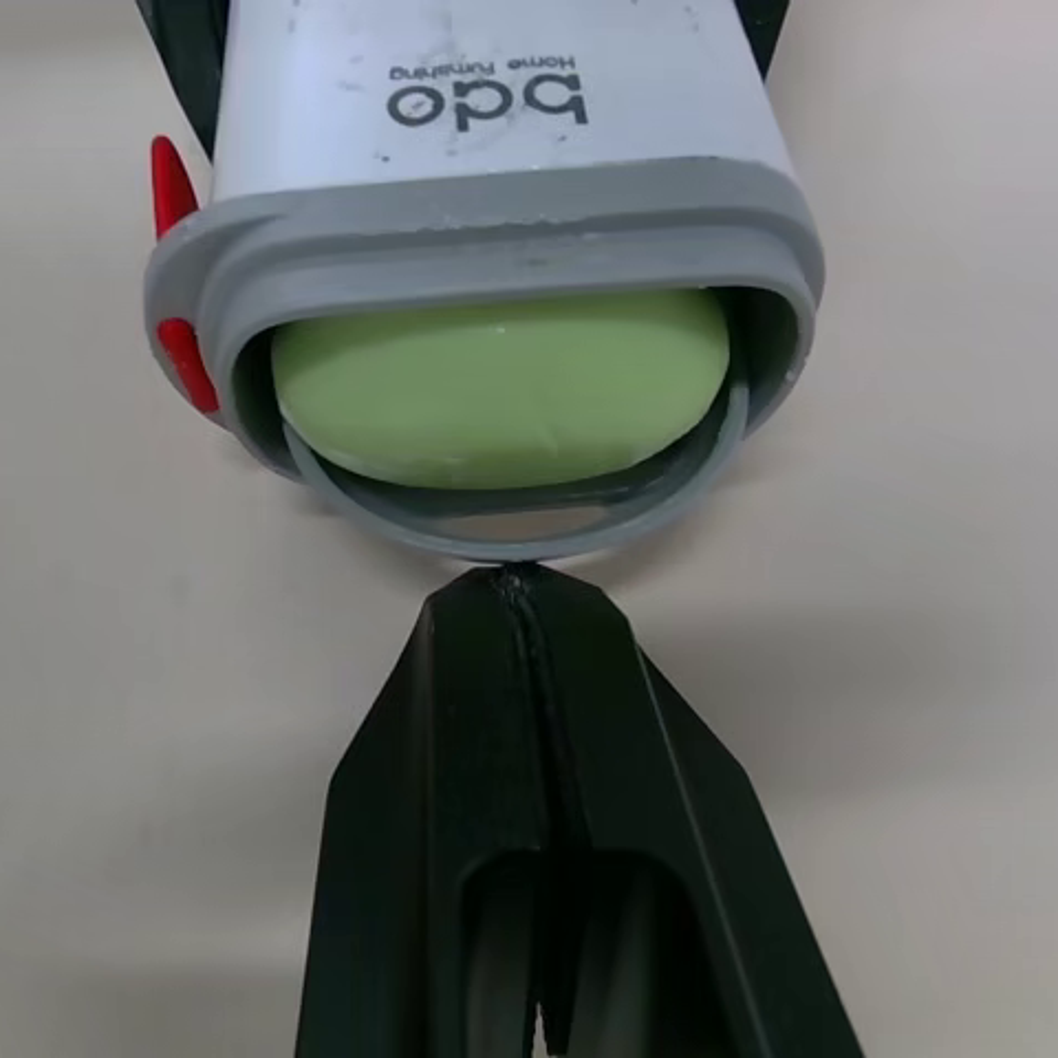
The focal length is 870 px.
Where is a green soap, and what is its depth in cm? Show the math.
Pixel: (556, 391)
Opposite edges: (284, 413), (723, 376)
Apparent size = sqrt((723 - 284)^2 + (413 - 376)^2) = 441 px
Physical size: about 4.2 cm
Distance = focal length * physical size / apparent size = 870 * 4.2 / 441 = 8.3 cm
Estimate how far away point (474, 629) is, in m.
0.079
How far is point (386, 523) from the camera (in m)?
0.088
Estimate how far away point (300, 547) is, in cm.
10.7
